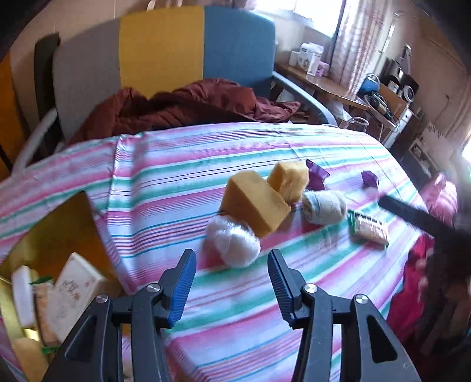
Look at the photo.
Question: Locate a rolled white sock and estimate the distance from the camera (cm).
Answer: [323, 207], 23.5 centimeters

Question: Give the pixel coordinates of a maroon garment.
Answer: [182, 106]

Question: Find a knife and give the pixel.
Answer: This image doesn't seem to have a knife in it.

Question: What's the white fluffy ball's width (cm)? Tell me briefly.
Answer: Close to 4.3 centimeters.

